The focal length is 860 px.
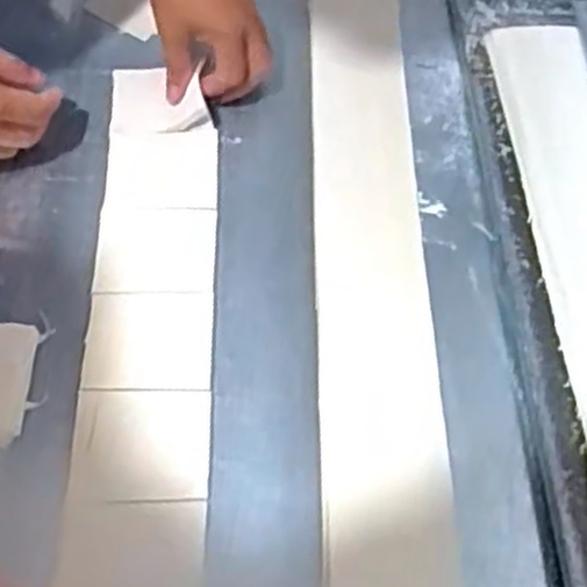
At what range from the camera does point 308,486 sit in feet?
1.903

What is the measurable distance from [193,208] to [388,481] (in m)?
0.262

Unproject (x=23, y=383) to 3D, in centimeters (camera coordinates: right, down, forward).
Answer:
(-17.9, 5.9, 58.2)

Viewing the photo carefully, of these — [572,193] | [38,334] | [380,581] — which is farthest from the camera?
[572,193]

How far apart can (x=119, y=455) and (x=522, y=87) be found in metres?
0.466

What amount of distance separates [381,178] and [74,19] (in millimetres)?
343

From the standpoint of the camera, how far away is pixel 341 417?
1.959 feet

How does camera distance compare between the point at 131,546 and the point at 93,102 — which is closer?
the point at 131,546

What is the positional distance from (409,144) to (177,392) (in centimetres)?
29.3

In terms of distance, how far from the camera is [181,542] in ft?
1.811

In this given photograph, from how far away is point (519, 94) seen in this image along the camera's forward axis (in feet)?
2.449

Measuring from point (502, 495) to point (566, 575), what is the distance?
2.81 inches

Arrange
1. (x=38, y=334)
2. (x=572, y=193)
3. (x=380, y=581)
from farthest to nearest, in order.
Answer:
1. (x=572, y=193)
2. (x=38, y=334)
3. (x=380, y=581)

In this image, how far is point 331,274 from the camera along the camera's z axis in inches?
25.85

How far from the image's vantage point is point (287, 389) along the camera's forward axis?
2.012 feet

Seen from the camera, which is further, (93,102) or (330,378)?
(93,102)

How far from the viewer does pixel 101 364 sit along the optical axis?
23.87 inches

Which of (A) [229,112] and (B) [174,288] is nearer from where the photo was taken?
(B) [174,288]

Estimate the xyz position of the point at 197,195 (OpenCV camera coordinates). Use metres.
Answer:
(-0.077, -0.079, 0.683)

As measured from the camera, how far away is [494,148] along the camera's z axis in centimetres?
72.1

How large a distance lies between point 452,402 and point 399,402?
0.051 metres

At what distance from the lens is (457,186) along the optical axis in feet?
2.354

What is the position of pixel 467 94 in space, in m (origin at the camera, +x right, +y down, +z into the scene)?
(0.158, -0.181, 0.762)
